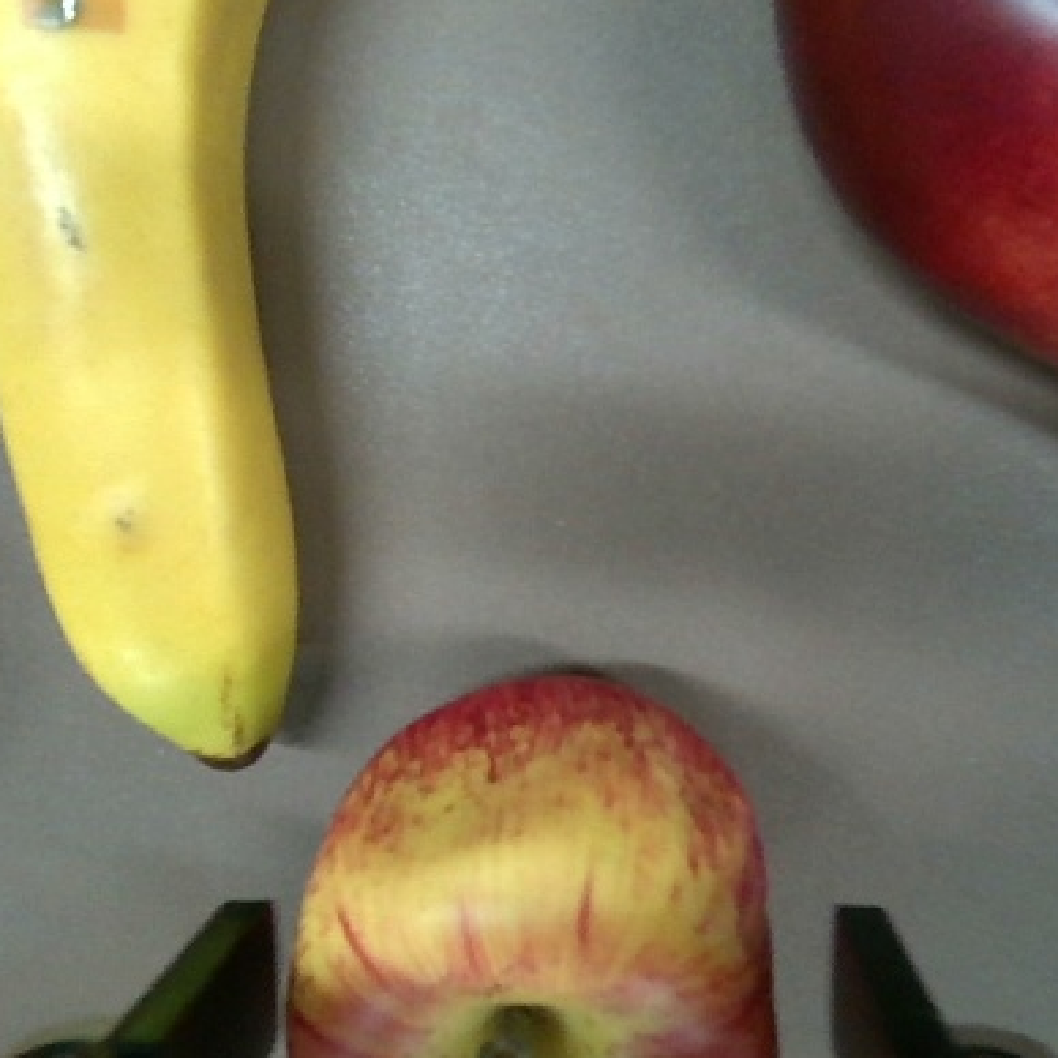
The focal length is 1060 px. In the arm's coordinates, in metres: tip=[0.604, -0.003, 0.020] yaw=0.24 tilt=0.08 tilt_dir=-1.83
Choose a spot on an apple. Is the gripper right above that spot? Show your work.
Apple: at (530, 947)
Going straight down, the gripper lands at: (553, 972)
Gap right in the picture ≈ 0.002 m
Gap up in the picture ≈ 0.026 m
Picture right, in the arm's axes = (cos(yaw), sin(yaw)) = (cos(0.24), sin(0.24)) = (0.971, 0.238)
Picture up, in the arm's axes = (-sin(yaw), cos(yaw)) = (-0.238, 0.971)
Move = gap right × picture right + gap up × picture up = 0.002 × (0.971, 0.238) + 0.026 × (-0.238, 0.971) = (-0.004, 0.026) m
Target = tip + move = (0.604, -0.003) + (-0.004, 0.026) = (0.600, 0.023) m
Length of the move = √((-0.004)² + 0.026²) = 0.026 m
Lined up (within 0.02 m)? 0.026 ≥ 0.02, so no
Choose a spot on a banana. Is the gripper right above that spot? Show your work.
Banana: at (121, 320)
Going straight down, the gripper lands at: (553, 972)
Gap right in the picture ≈ -0.053 m
Gap up in the picture ≈ 0.100 m
Picture right, in the arm's axes = (cos(yaw), sin(yaw)) = (cos(0.24), sin(0.24)) = (0.971, 0.238)
Picture up, in the arm's axes = (-sin(yaw), cos(yaw)) = (-0.238, 0.971)
Move = gap right × picture right + gap up × picture up = -0.053 × (0.971, 0.238) + 0.100 × (-0.238, 0.971) = (-0.075, 0.084) m
Target = tip + move = (0.604, -0.003) + (-0.075, 0.084) = (0.529, 0.081) m
Length of the move = √((-0.075)² + 0.084²) = 0.113 m
Lined up (within 0.02 m)? 0.113 ≥ 0.02, so no
